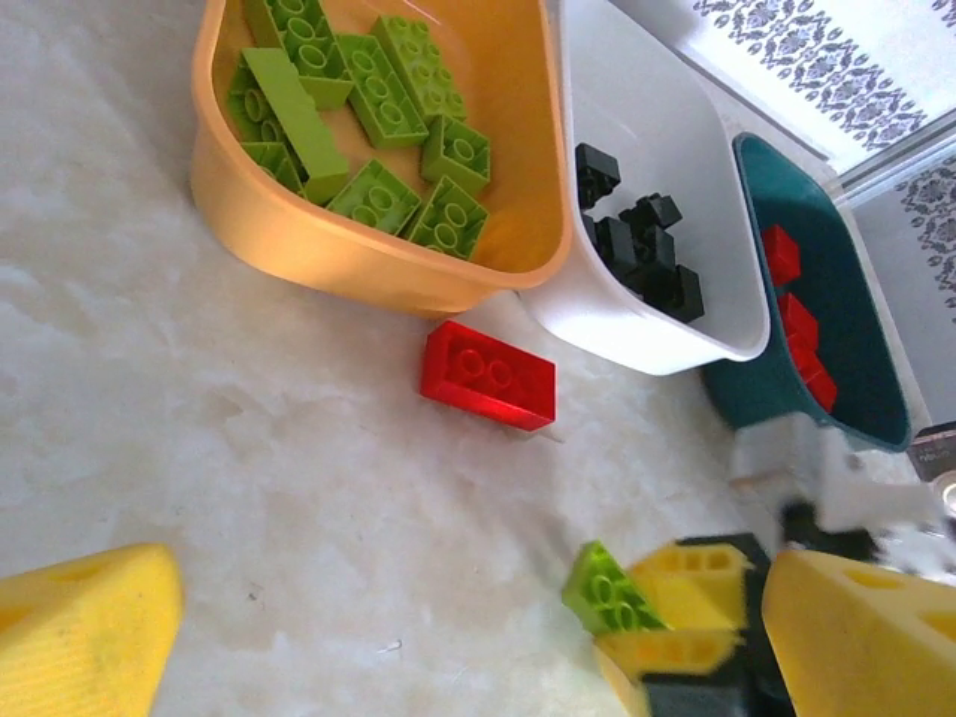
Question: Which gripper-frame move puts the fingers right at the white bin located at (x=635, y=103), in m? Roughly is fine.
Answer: 0.12 m to the right, 0.05 m up, 0.42 m forward.

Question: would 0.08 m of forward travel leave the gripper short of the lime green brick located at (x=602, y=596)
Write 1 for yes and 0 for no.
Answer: 1

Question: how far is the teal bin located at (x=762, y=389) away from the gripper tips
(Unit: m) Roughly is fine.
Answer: 0.33 m.

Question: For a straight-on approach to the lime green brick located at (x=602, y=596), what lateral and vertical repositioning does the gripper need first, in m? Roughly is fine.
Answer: 0.06 m to the right, 0.13 m down.

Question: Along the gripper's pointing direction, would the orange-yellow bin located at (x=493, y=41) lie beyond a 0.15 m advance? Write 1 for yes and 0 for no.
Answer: 1

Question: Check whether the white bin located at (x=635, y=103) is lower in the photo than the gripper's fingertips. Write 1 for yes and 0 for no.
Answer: 0.

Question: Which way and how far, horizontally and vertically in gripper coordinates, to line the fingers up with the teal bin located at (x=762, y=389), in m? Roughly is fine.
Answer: 0.18 m to the right, 0.10 m down.

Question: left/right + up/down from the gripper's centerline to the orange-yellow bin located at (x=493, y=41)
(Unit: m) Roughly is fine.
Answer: 0.01 m to the right, 0.09 m up.

